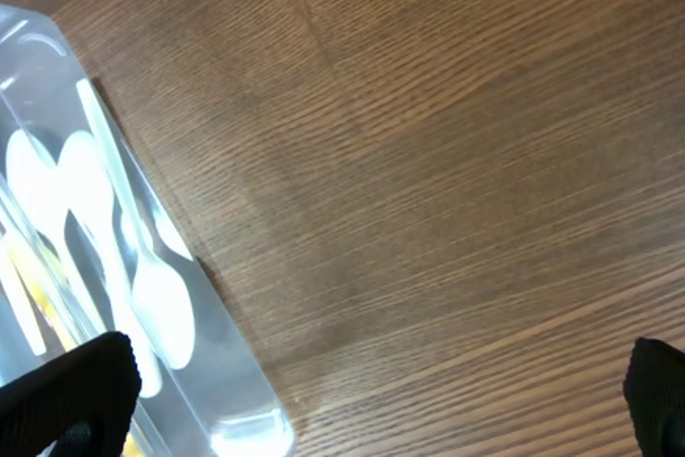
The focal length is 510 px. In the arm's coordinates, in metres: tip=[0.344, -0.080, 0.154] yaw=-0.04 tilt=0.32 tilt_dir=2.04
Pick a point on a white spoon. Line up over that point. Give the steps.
White spoon: pixel (85, 181)
Going straight down, the gripper lands at: (433, 195)
Gap right in the image ≈ -0.198 m
Gap up in the image ≈ 0.000 m
Image right, in the arm's axes = (cos(yaw), sin(yaw)) = (cos(-0.04), sin(-0.04)) = (0.999, -0.040)
Image up, in the arm's axes = (-sin(yaw), cos(yaw)) = (0.040, 0.999)
Move = gap right × image right + gap up × image up = -0.198 × (0.999, -0.040) + 0.000 × (0.040, 0.999) = (-0.198, 0.008) m
Goal = tip + move = (0.344, -0.080) + (-0.198, 0.008) = (0.146, -0.072) m
Length of the move = √((-0.198)² + 0.008²) = 0.198 m
Already lined up (within 0.02 m)? 0.198 ≥ 0.02, so no
